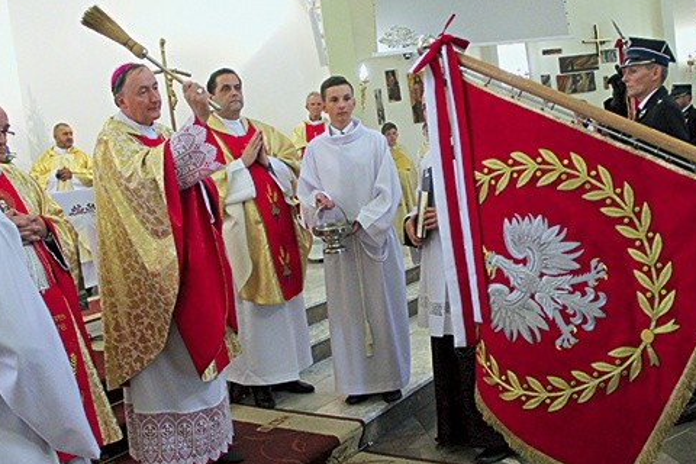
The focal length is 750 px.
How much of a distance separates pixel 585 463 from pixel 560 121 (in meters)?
0.95

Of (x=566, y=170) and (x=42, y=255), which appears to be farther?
(x=42, y=255)

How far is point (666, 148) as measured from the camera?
1.86 m

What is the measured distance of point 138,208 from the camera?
3.34 meters

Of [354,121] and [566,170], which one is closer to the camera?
[566,170]

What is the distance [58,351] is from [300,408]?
2.82 meters

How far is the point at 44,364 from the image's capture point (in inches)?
71.6

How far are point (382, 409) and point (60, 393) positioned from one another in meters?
2.77

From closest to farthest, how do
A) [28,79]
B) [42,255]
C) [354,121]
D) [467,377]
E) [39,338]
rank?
[39,338], [42,255], [467,377], [354,121], [28,79]

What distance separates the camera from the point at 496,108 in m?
2.15

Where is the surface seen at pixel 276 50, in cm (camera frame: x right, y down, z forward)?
(-87, -221, 917)

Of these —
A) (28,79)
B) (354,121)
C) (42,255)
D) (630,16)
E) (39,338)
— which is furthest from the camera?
(630,16)

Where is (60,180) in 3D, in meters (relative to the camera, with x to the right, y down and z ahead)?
(-2.98, -0.53, 7.85)

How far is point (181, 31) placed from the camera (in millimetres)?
8897

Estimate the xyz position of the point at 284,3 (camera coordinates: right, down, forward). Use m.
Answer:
(-0.76, -2.76, 9.13)

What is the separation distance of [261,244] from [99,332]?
1964 mm

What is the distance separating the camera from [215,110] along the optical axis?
15.3 ft

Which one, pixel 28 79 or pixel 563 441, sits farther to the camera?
pixel 28 79

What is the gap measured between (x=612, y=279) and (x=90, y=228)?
166 inches

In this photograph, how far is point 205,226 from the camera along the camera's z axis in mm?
3471

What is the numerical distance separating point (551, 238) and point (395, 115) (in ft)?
24.1

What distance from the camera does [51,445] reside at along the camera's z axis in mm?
1901

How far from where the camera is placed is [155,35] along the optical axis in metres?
8.82
